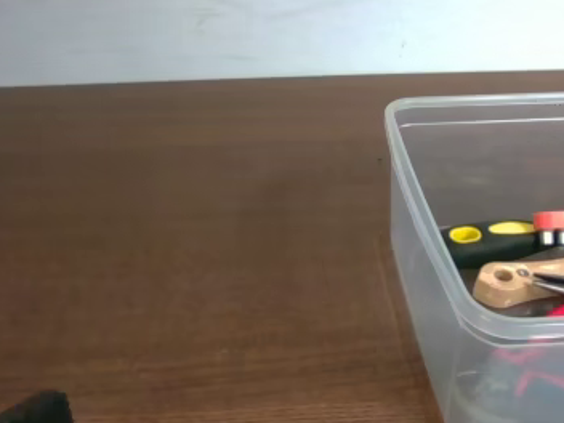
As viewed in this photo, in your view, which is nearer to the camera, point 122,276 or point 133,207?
point 122,276

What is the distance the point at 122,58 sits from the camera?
59.6 cm

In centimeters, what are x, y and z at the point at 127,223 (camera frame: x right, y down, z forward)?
(-11.5, 0.9, 40.0)

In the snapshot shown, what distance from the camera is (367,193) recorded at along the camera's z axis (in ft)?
1.357

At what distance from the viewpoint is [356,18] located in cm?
56.9

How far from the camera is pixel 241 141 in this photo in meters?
0.490

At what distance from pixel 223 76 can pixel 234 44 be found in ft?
0.128

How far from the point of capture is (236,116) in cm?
53.3

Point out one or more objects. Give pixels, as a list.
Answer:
- container [427,303]

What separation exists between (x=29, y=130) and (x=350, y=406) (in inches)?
16.92

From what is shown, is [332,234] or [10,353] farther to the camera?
[332,234]

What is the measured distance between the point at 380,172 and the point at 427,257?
220 millimetres

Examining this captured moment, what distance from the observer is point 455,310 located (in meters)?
0.195

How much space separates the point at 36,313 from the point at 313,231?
0.187m

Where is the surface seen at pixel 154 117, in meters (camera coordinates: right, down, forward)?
(-0.127, -0.094, 0.539)

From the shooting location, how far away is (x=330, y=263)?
0.350m

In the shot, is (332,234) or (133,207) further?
(133,207)

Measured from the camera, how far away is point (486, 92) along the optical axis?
55.2 cm
